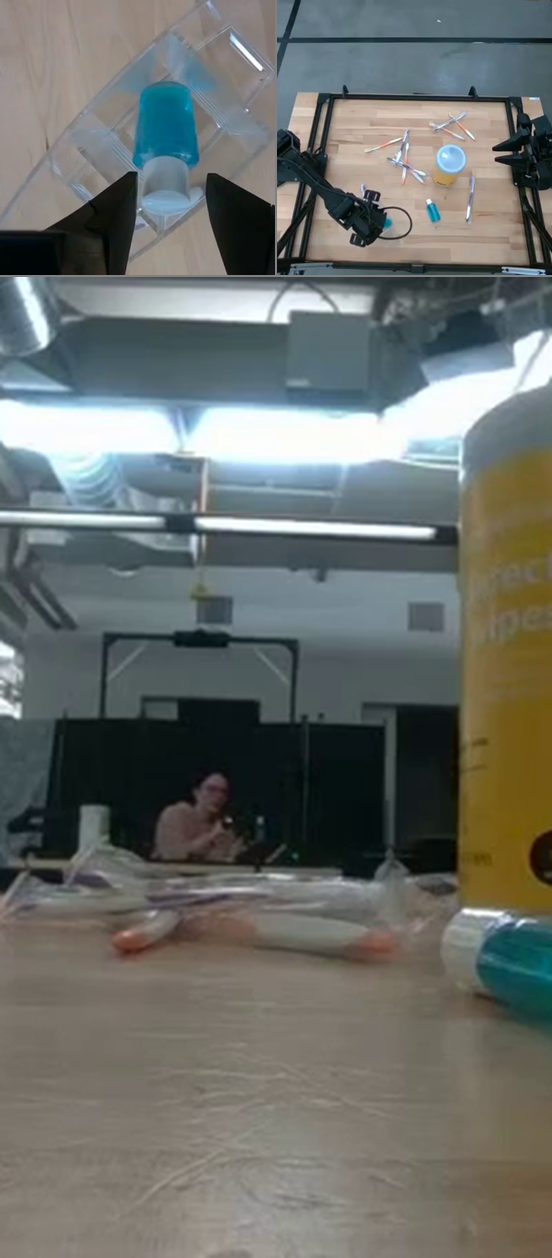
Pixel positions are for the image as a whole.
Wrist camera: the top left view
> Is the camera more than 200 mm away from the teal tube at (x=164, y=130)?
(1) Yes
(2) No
(2) No
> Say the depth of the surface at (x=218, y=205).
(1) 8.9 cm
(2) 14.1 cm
(1) 8.9 cm
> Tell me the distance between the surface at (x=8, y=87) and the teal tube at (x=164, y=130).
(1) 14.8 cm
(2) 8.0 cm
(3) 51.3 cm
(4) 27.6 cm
(1) 14.8 cm
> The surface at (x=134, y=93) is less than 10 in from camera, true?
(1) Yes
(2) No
(1) Yes
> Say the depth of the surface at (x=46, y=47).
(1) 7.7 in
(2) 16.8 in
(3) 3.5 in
(1) 7.7 in
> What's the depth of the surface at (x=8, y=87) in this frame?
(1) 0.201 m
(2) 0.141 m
(1) 0.201 m
